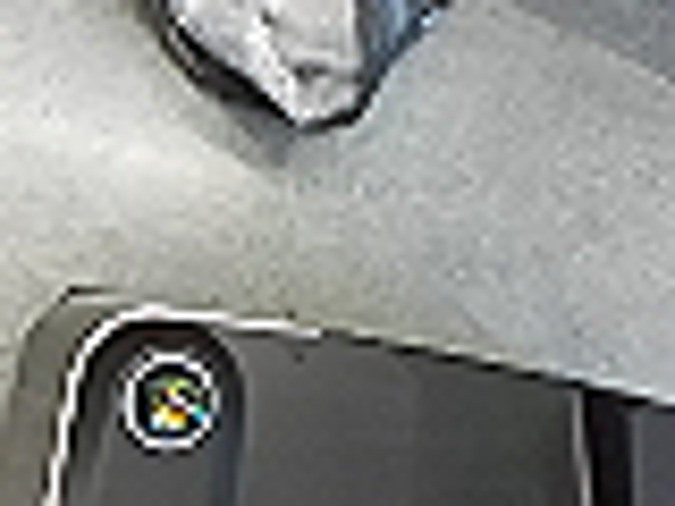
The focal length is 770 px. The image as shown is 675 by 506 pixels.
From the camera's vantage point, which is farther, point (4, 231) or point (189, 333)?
point (4, 231)

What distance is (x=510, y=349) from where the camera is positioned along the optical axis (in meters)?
0.93

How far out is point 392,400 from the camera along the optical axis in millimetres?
514

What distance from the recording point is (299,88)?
0.75 m

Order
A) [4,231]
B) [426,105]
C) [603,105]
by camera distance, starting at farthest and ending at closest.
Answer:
1. [603,105]
2. [426,105]
3. [4,231]

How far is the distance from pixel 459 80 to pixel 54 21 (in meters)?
0.47

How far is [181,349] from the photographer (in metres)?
0.45

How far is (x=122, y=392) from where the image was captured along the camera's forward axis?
43.0cm

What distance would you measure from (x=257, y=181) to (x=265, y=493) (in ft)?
1.36

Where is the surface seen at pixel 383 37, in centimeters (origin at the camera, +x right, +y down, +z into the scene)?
(4.0, -18.7, 67.4)

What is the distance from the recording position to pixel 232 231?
78.6 cm

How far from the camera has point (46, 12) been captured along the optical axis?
739 millimetres

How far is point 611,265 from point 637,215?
8.9cm

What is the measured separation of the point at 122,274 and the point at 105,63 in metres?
0.21

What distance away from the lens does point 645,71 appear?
1100mm

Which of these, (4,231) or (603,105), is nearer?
(4,231)

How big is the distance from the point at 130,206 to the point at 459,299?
39.3 centimetres

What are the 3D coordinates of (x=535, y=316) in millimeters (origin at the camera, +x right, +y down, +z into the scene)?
(245, 79, 952)

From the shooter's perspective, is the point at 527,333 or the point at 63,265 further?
the point at 527,333

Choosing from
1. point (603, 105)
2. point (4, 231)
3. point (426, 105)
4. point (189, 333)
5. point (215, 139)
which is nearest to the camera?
point (189, 333)

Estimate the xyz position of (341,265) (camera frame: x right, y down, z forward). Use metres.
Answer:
(0.004, 0.014, 0.838)

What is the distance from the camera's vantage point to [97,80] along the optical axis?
0.75 meters

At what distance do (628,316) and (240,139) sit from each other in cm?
57.3
